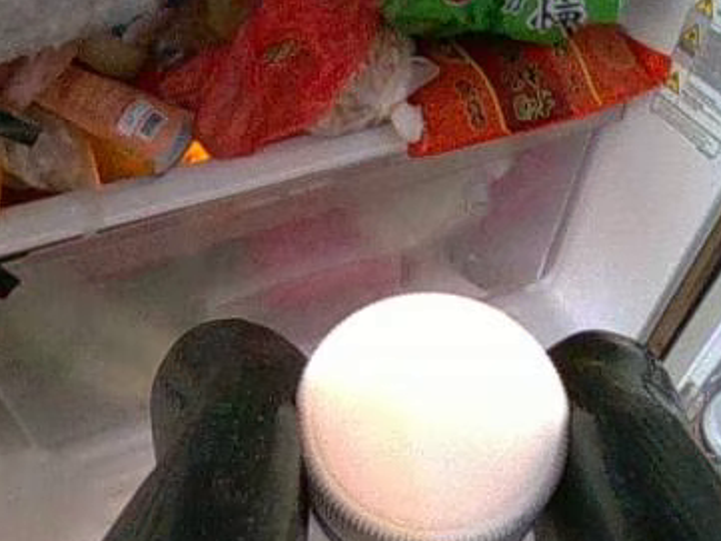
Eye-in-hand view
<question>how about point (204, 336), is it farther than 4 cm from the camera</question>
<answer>Yes.</answer>
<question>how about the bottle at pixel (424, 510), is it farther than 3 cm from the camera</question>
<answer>Yes.</answer>
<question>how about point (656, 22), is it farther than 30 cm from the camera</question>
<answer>Yes.</answer>
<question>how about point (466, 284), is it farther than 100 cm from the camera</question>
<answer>No.</answer>
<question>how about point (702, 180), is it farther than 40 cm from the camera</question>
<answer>Yes.</answer>
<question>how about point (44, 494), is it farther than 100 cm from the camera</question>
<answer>No.</answer>
